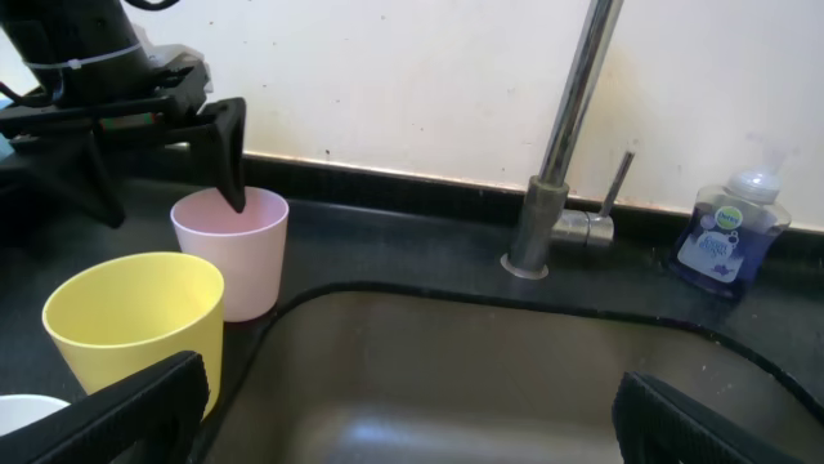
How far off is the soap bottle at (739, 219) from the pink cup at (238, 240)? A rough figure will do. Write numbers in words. Forty centimetres
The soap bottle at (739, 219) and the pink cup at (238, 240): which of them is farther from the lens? The soap bottle
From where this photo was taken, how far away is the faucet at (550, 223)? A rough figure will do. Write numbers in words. Thirty-five centimetres
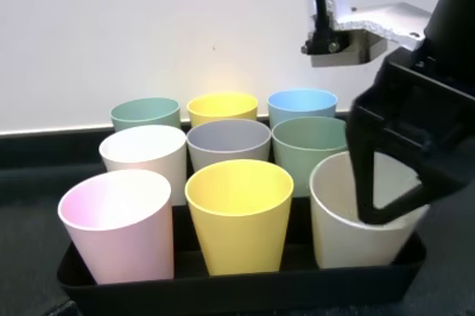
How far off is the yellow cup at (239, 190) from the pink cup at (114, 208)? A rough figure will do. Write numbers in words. Ten centimetres
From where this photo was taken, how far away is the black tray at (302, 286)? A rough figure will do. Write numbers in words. Twenty-eight centimetres
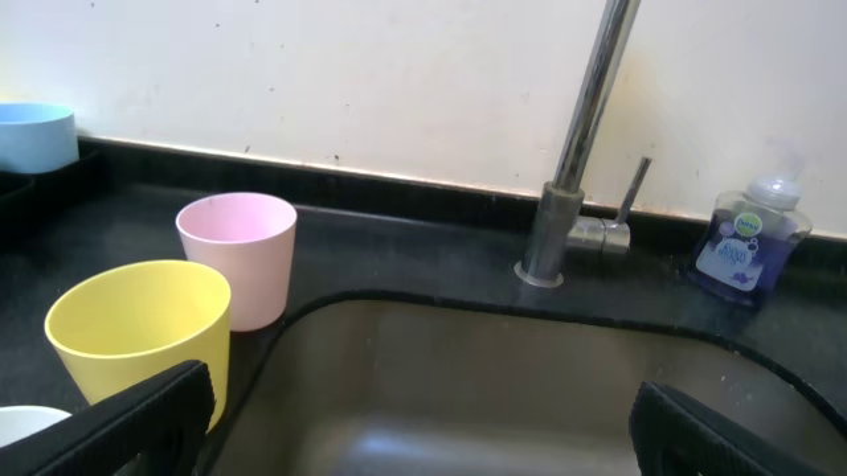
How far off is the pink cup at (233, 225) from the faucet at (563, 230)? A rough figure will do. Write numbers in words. Twenty-five centimetres
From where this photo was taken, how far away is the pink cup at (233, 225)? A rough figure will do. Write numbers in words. Thirty centimetres
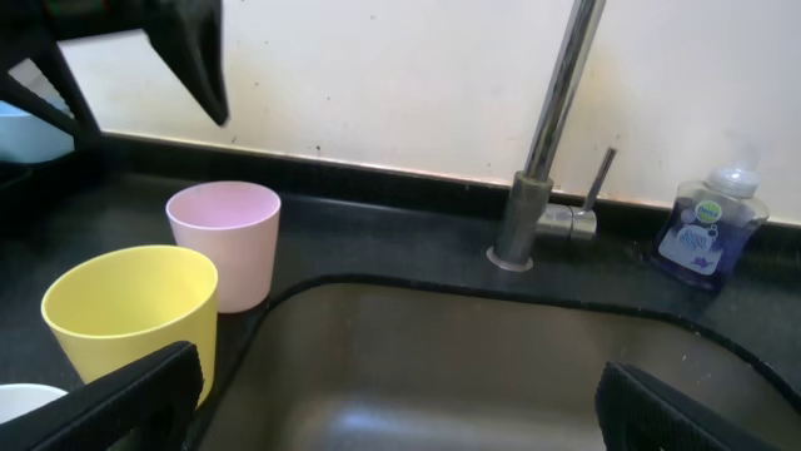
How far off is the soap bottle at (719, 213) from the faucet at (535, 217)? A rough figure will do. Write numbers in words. Seventeen centimetres
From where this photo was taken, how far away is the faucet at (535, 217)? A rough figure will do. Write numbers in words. Thirty-five centimetres
